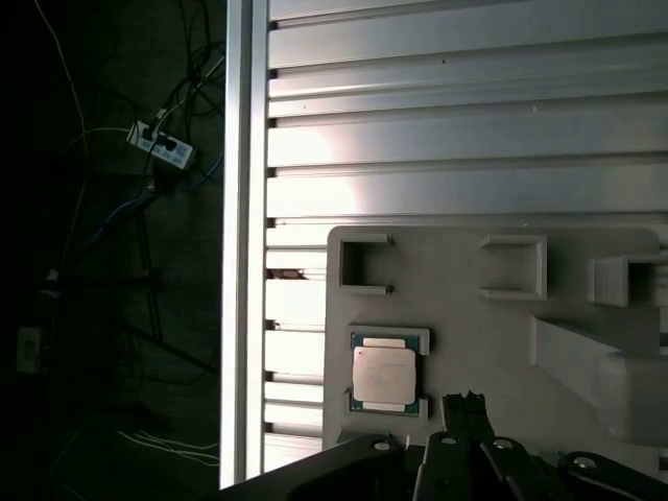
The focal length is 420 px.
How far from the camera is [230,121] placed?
0.33m

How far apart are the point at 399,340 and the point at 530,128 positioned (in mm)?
170

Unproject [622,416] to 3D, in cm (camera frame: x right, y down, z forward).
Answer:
(9.9, 5.4, 14.0)

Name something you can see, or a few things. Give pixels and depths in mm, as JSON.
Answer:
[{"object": "tray", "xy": [501, 346], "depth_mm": 276}, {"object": "cpu", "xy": [385, 377], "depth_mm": 281}]

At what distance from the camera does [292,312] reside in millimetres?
319

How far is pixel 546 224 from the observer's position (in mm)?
277

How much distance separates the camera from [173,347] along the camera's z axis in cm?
128.2

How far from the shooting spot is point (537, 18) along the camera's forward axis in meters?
0.28

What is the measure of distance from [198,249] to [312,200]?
1.04 meters

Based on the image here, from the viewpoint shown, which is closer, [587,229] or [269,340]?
[587,229]

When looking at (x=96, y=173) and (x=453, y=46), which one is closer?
(x=453, y=46)

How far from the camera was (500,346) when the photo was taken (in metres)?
0.28

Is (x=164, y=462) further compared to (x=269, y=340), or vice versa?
(x=164, y=462)

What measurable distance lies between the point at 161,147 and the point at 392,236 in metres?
1.22

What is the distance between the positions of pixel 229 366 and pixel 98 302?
1.24m

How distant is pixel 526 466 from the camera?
0.309 feet

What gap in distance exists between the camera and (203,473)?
4.078 feet

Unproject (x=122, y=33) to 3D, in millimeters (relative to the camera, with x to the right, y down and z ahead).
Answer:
(-693, -744, 1354)
